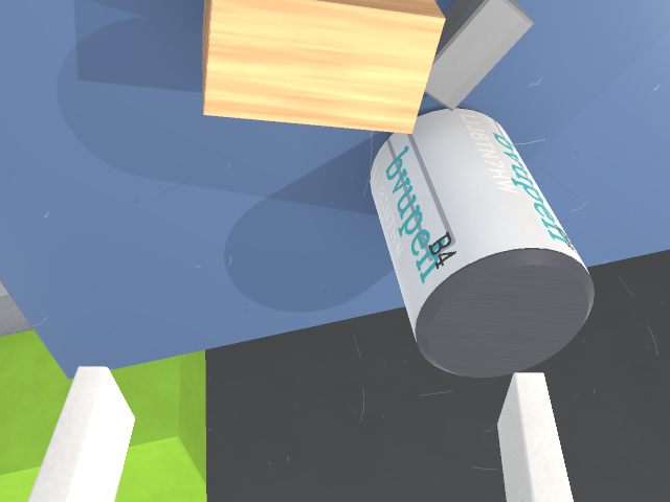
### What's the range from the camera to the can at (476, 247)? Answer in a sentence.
Relative to the camera, the can at (476, 247) sits at a depth of 10.3 inches.

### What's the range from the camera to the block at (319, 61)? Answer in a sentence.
Relative to the camera, the block at (319, 61) sits at a depth of 9.4 inches.

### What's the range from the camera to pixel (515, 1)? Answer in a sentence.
Relative to the camera, pixel (515, 1) sits at a depth of 11.9 inches.

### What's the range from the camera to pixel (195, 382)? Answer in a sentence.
Relative to the camera, pixel (195, 382) sits at a depth of 62.6 inches.

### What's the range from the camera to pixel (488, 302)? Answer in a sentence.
Relative to the camera, pixel (488, 302) sits at a depth of 10.5 inches.

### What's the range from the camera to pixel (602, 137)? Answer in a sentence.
Relative to the camera, pixel (602, 137) sits at a depth of 14.2 inches.

